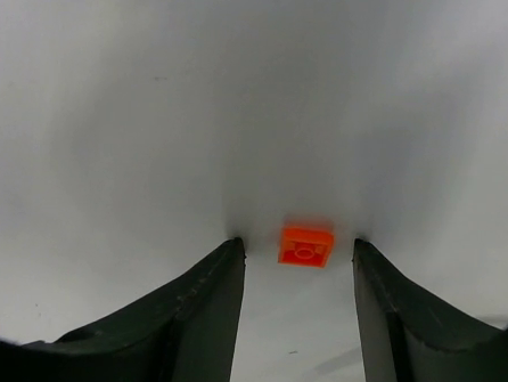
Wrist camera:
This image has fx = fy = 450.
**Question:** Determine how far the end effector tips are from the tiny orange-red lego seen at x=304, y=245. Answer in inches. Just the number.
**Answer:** 0.3

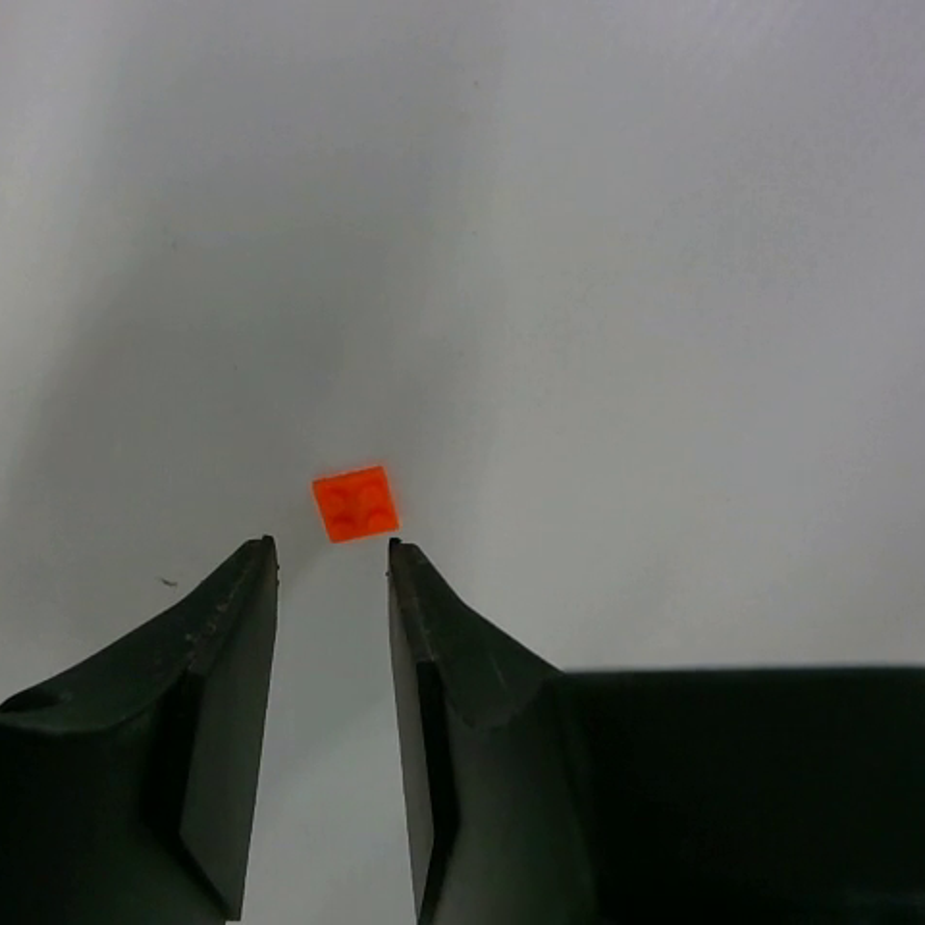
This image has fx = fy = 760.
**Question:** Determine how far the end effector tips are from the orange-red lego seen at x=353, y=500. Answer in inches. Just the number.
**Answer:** 0.8

